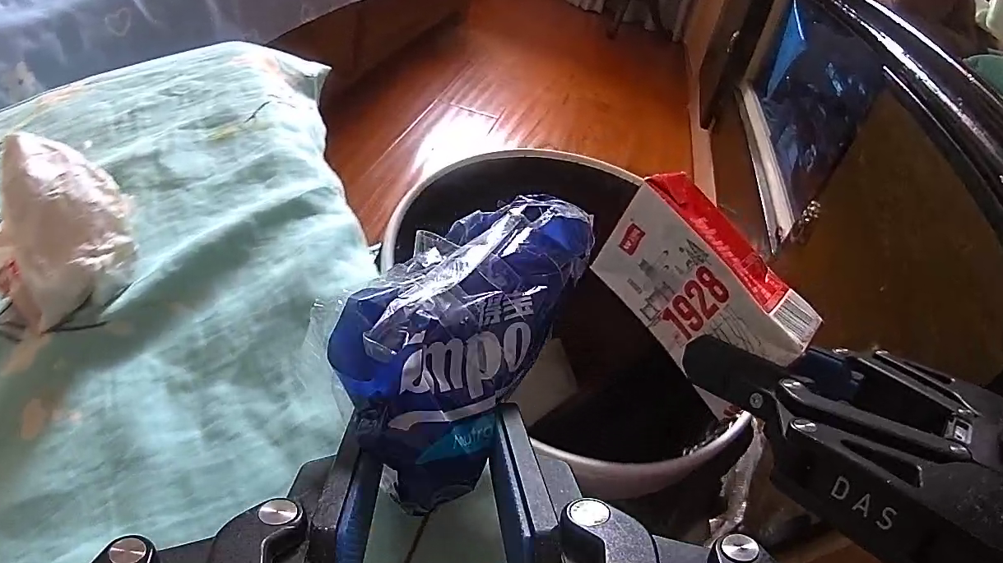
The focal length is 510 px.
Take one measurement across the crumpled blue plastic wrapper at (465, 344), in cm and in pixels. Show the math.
True span ≈ 4.2 cm
Edges: (359, 290), (526, 375)
Apparent span = √((526 − 359)² + (375 − 290)²) = 187 px
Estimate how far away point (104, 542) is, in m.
0.12
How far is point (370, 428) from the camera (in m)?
0.10
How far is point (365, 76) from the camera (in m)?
1.25
